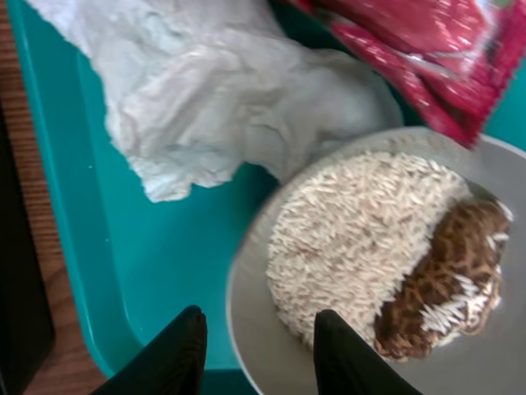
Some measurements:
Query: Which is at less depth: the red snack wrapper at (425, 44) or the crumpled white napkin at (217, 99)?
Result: The red snack wrapper
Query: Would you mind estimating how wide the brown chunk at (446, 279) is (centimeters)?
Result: 3 cm
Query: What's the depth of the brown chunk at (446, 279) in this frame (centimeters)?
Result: 13 cm
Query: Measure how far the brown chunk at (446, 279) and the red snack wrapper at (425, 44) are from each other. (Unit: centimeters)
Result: 8 cm
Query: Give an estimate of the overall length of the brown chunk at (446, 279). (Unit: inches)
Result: 3 in
